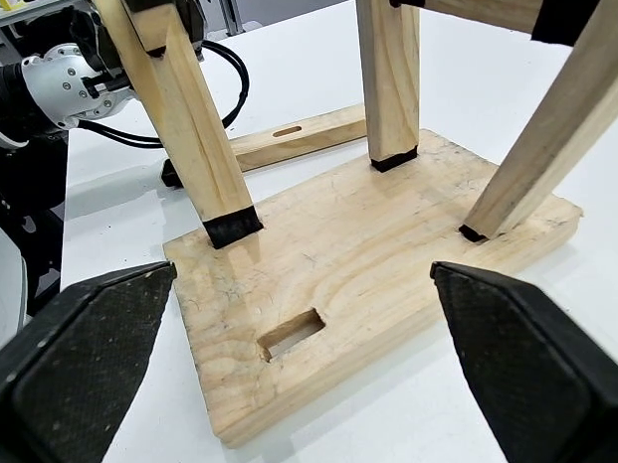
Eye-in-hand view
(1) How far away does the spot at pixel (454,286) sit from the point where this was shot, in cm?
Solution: 8.8 cm
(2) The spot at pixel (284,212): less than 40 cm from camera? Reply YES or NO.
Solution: YES
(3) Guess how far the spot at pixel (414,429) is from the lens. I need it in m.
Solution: 0.133 m
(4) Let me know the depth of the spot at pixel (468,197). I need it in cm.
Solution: 21.1 cm
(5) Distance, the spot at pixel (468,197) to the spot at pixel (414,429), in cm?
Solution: 15.1 cm
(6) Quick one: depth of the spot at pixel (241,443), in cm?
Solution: 13.5 cm
